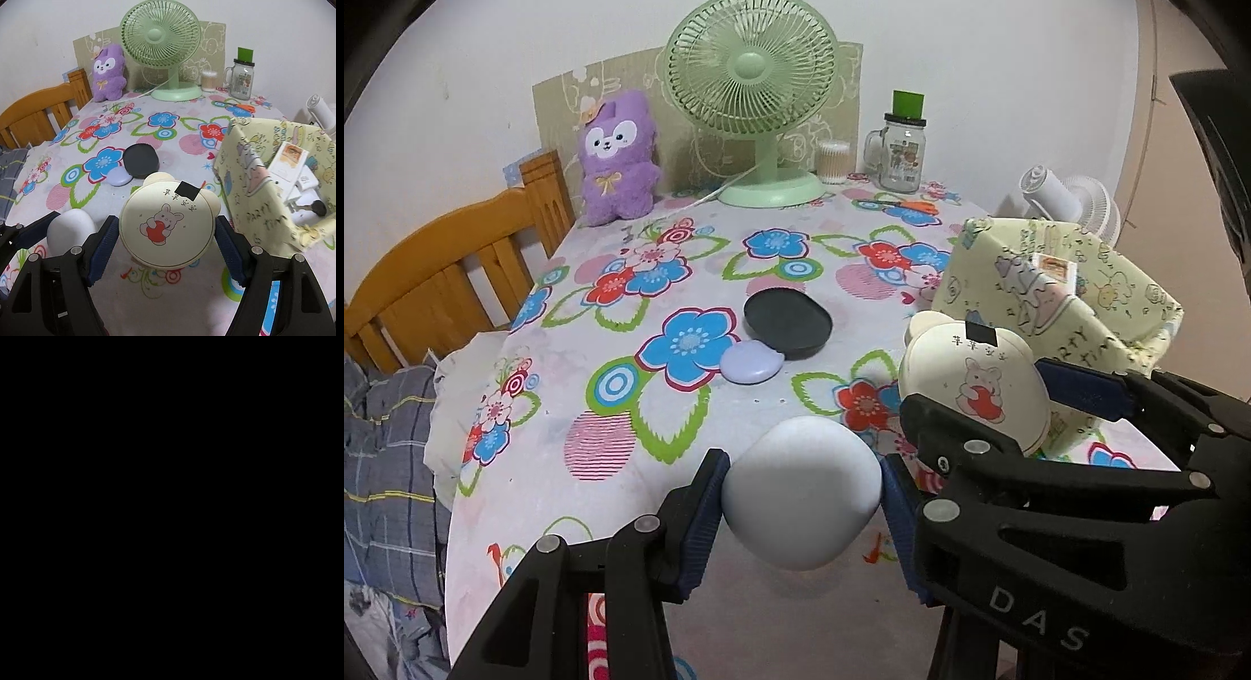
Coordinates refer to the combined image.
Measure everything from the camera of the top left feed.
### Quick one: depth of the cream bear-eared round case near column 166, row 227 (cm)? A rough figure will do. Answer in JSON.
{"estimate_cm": 11}

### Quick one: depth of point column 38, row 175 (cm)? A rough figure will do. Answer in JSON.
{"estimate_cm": 27}

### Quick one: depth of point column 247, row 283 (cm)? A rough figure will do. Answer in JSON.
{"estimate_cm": 5}

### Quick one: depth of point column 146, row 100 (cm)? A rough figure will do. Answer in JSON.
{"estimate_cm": 48}

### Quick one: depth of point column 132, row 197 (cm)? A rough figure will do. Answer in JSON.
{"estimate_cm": 12}

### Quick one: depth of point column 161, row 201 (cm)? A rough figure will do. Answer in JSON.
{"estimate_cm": 12}

